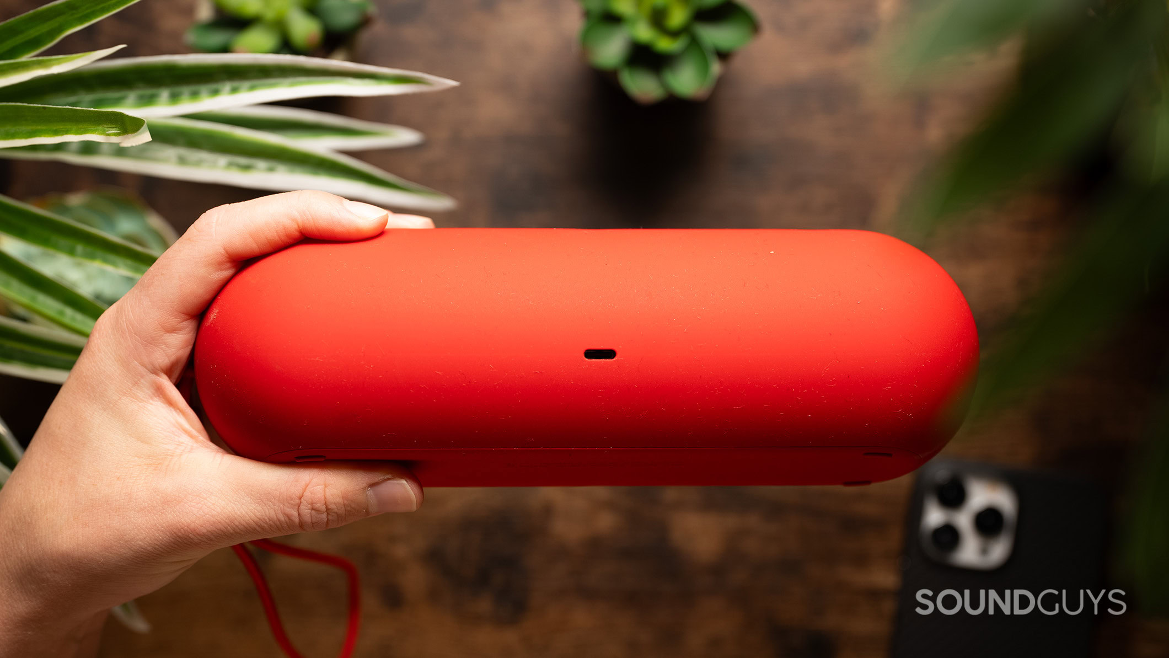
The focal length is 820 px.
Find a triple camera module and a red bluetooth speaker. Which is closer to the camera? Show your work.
Triple camera module: pixel (969, 520), depth: about 35.0 cm
Red bluetooth speaker: pixel (593, 357), depth: about 21.1 cm
Comparison: 21.1 < 35.0
Closer: red bluetooth speaker
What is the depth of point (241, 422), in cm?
22.2
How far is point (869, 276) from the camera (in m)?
0.217
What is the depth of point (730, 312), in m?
0.212
